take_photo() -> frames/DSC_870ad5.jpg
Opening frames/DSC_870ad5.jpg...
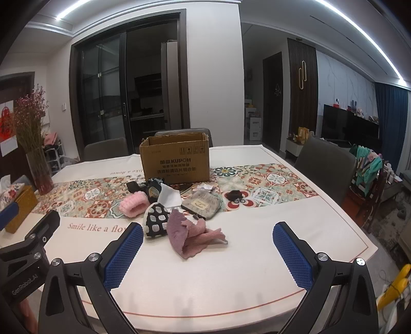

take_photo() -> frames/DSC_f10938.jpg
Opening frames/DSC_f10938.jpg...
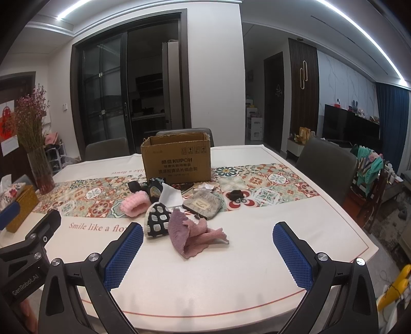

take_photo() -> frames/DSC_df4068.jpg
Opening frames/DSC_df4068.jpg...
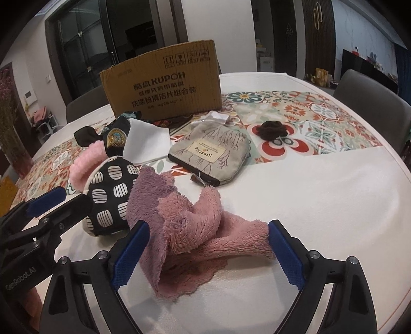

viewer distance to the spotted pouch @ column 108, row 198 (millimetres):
139
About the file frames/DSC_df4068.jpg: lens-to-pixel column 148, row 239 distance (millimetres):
105
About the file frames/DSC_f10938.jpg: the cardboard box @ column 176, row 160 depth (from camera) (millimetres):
518
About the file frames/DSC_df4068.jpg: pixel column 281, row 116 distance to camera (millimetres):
270
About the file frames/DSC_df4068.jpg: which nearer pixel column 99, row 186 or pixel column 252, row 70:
pixel column 99, row 186
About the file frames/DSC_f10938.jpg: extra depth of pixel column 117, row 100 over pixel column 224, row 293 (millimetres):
1281
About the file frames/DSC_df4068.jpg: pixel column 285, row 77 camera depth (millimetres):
517
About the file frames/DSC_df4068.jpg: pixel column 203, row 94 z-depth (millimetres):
280
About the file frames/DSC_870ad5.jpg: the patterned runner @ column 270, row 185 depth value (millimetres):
532
